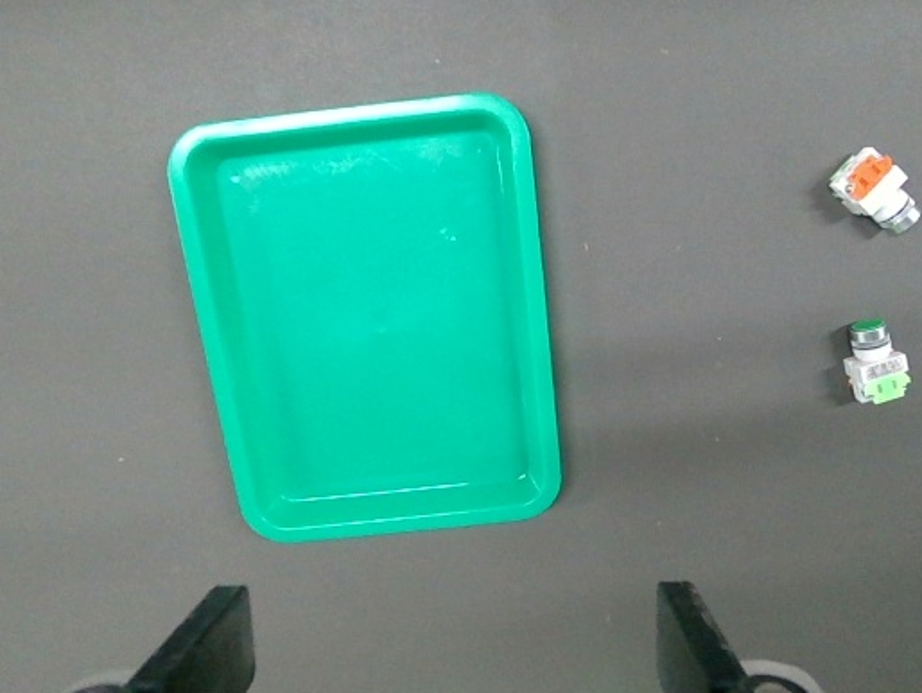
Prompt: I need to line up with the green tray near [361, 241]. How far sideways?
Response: Left: 98 millimetres

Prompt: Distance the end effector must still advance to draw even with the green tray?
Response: 387 millimetres

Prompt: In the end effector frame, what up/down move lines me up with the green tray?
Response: Up: 126 millimetres

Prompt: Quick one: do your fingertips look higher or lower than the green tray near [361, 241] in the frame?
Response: Lower

